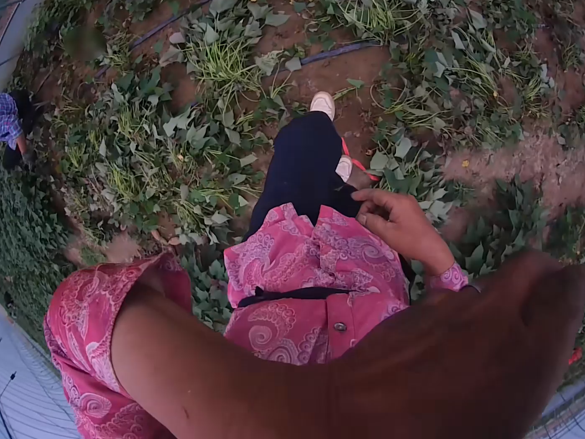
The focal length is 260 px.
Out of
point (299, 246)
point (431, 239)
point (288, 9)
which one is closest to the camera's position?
point (431, 239)

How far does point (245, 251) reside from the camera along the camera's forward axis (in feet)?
1.49

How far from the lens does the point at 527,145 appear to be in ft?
2.67

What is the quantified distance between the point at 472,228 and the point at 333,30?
102.2cm

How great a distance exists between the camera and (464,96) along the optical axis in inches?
29.98

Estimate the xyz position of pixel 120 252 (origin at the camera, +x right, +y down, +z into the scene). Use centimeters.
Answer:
(-123.5, 25.5, 154.7)

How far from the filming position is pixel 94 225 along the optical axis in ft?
4.39

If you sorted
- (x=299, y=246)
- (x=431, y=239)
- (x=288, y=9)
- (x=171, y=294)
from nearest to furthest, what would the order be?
(x=171, y=294)
(x=431, y=239)
(x=299, y=246)
(x=288, y=9)

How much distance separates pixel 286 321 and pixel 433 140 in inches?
38.45

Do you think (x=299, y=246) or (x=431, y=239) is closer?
(x=431, y=239)

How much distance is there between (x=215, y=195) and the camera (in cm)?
109.2

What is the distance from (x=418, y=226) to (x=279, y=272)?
0.20 metres

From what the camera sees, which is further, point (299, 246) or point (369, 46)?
point (369, 46)

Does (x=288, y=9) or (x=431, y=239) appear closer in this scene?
(x=431, y=239)

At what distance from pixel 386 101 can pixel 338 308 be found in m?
0.77

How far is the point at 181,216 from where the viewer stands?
1280 mm

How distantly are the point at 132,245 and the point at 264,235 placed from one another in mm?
1479

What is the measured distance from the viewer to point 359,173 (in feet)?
3.48

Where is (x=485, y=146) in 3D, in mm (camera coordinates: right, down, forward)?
(801, -290, 811)

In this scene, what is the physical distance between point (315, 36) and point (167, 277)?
3.123ft

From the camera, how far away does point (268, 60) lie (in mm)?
738

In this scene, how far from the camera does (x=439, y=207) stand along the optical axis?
0.97m

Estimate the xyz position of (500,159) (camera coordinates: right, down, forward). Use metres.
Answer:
(0.970, -0.265, 0.881)
